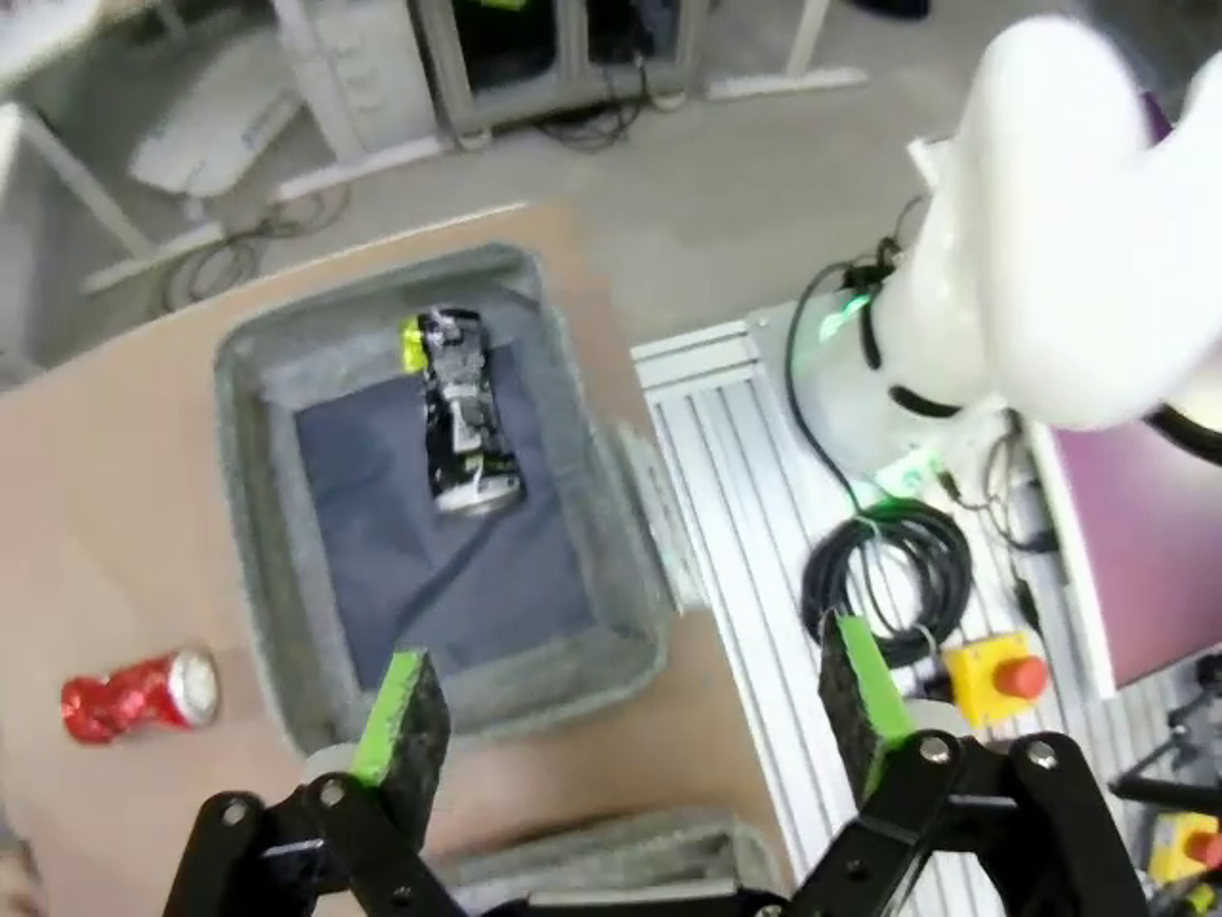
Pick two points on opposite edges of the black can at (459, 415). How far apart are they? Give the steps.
Real size ≈ 13.2 cm
Endpoints: (435, 307), (482, 512)
Apparent size = √((482 − 435)² + (512 − 307)²) = 210 px
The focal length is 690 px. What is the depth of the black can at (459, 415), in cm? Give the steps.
Depth = focal length × real size ÷ apparent size = 690 × 13.2 ÷ 210 = 43.4 cm
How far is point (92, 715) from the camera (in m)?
0.356
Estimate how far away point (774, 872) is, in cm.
33.2
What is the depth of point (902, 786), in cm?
8.4
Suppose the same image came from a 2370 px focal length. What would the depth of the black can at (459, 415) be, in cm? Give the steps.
Depth = focal length × real size ÷ apparent size = 2370 × 13.2 ÷ 210 = 149.0 cm
